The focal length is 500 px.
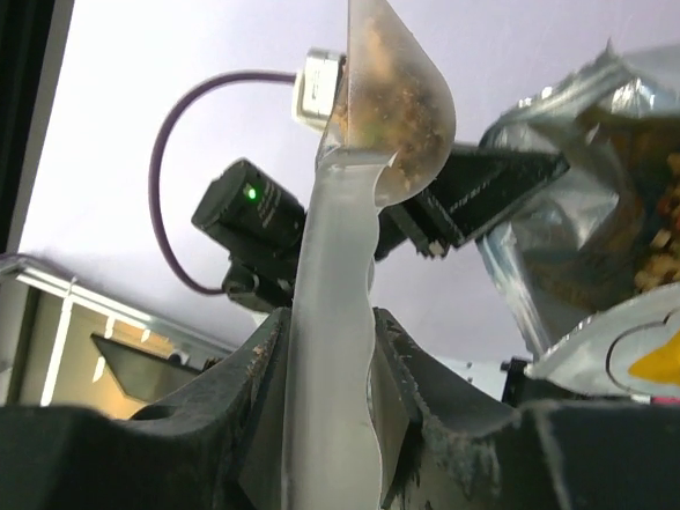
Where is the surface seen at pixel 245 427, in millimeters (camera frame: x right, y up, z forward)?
(-14, -26, 75)

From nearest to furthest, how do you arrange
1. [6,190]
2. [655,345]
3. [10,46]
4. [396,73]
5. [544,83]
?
[396,73]
[655,345]
[544,83]
[10,46]
[6,190]

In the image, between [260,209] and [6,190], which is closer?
[260,209]

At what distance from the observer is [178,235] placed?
2.720 feet

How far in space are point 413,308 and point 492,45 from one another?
422mm

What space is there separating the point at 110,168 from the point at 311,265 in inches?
30.78

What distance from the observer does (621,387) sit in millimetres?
244

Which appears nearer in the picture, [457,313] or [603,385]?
[603,385]

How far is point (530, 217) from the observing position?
1.044ft

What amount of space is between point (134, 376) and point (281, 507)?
0.802 m

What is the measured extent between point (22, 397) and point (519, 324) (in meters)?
2.960

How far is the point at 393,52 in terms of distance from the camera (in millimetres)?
166

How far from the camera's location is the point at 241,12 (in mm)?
737

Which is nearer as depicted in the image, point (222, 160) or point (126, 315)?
point (222, 160)

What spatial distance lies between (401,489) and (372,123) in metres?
0.114

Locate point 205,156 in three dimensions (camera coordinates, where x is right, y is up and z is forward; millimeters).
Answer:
(-215, 156, 793)

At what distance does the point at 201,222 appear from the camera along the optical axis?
33.7 centimetres

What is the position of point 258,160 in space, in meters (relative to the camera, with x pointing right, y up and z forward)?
(-0.129, 0.149, 0.786)

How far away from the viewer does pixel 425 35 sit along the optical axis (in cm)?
73.3

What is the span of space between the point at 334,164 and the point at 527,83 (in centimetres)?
68.0

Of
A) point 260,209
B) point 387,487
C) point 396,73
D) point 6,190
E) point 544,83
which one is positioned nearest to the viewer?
point 387,487

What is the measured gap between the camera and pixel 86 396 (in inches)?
105.34

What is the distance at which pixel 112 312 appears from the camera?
2.805ft
